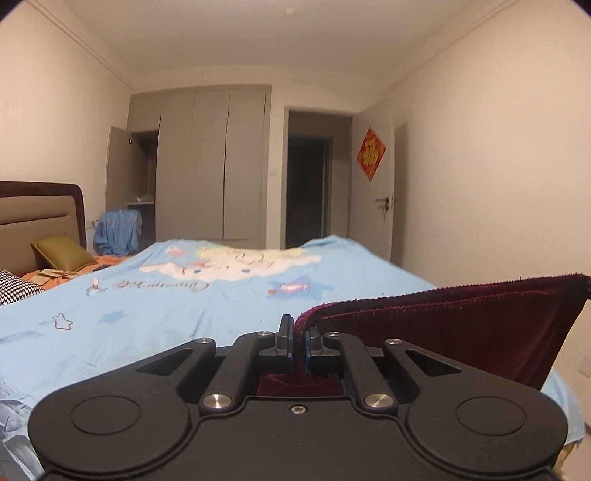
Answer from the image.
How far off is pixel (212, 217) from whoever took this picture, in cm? Looks like 297.0 cm.
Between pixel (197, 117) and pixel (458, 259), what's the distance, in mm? They're about 3052 mm apart.
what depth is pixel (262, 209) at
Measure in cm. I'd estimate 306.0 cm.
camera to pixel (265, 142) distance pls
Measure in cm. It's roughly 293.6 cm from the lens.
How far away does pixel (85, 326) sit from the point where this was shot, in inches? Somewhere near 23.3 in.
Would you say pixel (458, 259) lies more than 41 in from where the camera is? Yes
